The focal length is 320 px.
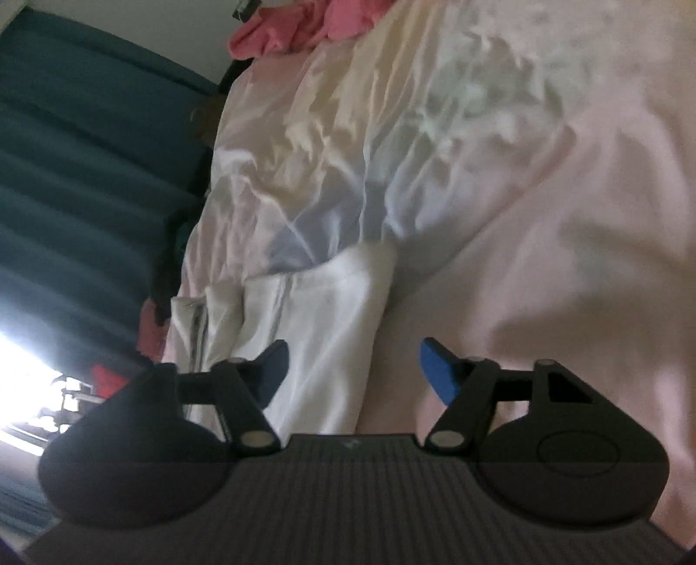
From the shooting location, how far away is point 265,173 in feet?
1.578

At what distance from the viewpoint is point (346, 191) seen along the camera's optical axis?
316 mm

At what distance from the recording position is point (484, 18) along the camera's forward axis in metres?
0.214

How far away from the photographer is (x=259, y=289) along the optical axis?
355 mm

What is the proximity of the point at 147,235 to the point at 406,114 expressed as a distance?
5.242 feet

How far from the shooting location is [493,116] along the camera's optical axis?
0.197 meters

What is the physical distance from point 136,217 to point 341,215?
156.1cm

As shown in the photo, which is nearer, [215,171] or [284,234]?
[284,234]

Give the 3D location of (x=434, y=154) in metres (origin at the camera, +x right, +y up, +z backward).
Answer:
(0.063, 0.090, -0.233)

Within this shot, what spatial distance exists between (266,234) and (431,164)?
0.256 metres

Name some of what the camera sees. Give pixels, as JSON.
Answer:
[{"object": "dark teal curtain", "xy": [86, 152]}]

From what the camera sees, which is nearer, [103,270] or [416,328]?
[416,328]

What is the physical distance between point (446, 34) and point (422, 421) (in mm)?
344

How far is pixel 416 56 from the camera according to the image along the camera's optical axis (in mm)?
283

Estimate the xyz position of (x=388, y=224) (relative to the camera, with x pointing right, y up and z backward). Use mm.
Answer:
(28, 37, -255)

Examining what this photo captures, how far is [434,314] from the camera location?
20.0 centimetres

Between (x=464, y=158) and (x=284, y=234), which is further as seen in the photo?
(x=284, y=234)

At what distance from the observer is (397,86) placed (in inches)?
11.62
